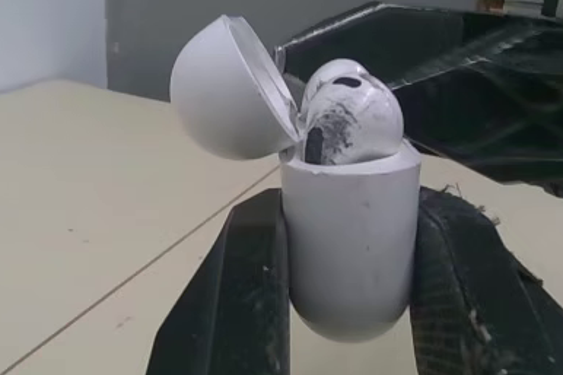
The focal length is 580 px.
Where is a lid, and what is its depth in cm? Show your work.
Position in the image: (223, 91)
Edges: (198, 32), (260, 156)
Apparent size = sqrt((260 - 198)^2 + (156 - 32)^2) = 139 px
Physical size ≈ 1.9 cm
Distance from the camera = focal length * physical size / apparent size = 580 * 1.9 / 139 = 7.9 cm
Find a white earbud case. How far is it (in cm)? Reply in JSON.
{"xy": [346, 248], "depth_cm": 7.7}
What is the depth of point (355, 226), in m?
0.076
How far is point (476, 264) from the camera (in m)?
0.070
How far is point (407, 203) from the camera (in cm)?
7.8
